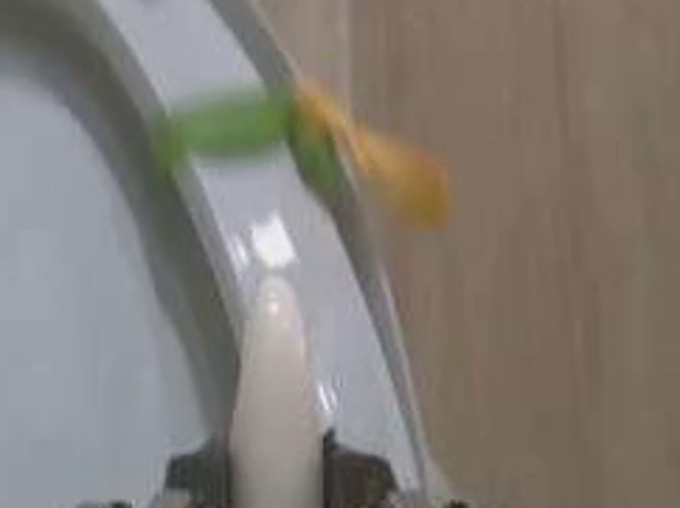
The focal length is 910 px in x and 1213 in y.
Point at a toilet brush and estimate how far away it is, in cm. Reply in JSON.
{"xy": [273, 425], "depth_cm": 19.1}
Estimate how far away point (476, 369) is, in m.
0.806
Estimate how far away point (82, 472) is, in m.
0.422
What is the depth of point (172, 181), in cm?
46.5
